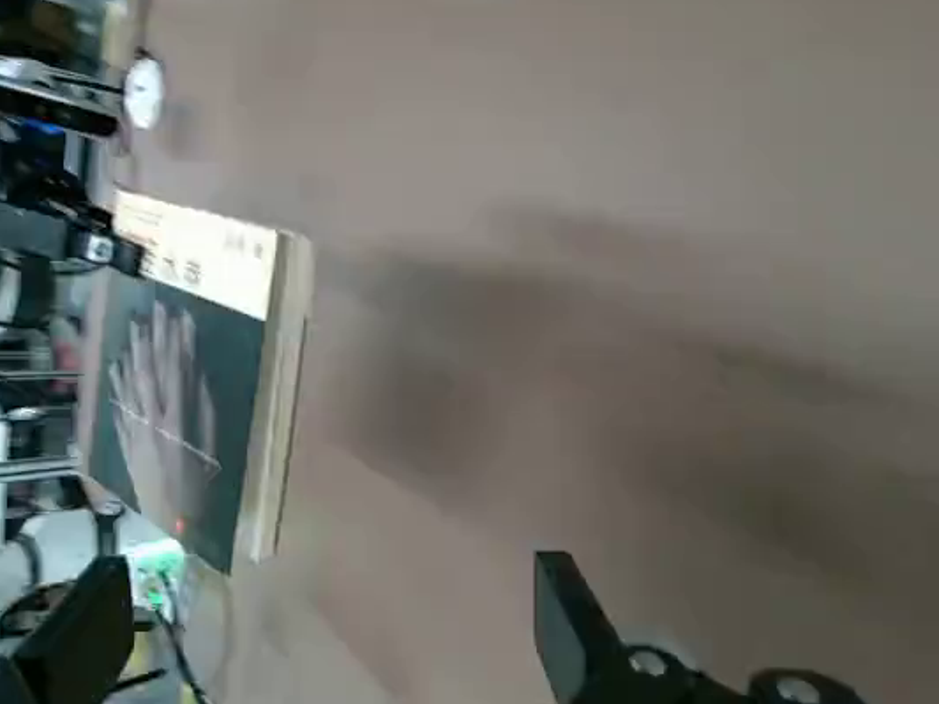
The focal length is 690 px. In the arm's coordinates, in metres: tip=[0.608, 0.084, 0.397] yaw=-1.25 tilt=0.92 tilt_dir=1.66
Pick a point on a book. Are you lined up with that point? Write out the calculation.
Book: pixel (187, 403)
Spot straight below the gripper: (897, 434)
Error right in the picture ≈ -0.285 m
Error up in the picture ≈ 0.021 m
Picture right, in the arm's axes = (cos(yaw), sin(yaw)) = (cos(-1.25), sin(-1.25)) = (0.315, -0.949)
Picture up, in the arm's axes = (-sin(yaw), cos(yaw)) = (0.949, 0.315)
Move = error right × picture right + error up × picture up = -0.285 × (0.315, -0.949) + 0.021 × (0.949, 0.315) = (-0.070, 0.277) m
Target = tip + move = (0.608, 0.084) + (-0.070, 0.277) = (0.538, 0.361) m
Distance to move = √((-0.070)² + 0.277²) = 0.286 m
Lined up (within 0.02 m)? 0.286 ≥ 0.02, so no
